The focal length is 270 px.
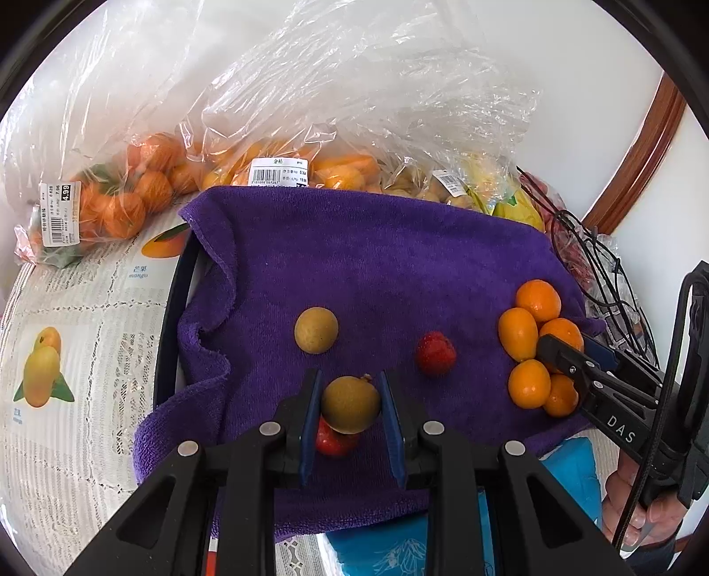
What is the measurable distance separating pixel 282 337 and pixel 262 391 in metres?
0.035

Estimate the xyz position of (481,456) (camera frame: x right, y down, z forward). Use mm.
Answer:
(39, 45, 66)

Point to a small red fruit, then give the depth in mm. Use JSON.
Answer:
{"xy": [333, 439], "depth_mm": 114}

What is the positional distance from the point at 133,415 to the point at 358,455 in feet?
0.423

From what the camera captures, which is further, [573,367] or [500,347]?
[500,347]

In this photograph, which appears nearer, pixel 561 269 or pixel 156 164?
pixel 156 164

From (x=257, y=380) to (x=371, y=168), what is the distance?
0.179m

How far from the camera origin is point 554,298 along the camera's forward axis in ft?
0.591

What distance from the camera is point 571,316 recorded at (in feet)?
0.658

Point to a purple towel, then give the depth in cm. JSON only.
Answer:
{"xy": [377, 266], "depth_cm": 20.3}

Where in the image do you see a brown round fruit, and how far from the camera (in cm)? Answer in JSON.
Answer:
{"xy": [350, 404], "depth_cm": 10.2}

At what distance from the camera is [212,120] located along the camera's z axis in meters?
0.161

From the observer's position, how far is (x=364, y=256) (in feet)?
0.675

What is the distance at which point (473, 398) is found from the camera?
159 millimetres

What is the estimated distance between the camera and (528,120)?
17.0 cm

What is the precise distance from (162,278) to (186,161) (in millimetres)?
117

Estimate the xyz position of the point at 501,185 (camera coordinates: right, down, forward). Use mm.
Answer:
(165, -133, 242)

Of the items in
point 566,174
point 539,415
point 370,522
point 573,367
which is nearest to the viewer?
point 370,522

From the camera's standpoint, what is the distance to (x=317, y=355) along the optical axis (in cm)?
15.4

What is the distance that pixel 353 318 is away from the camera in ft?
0.568
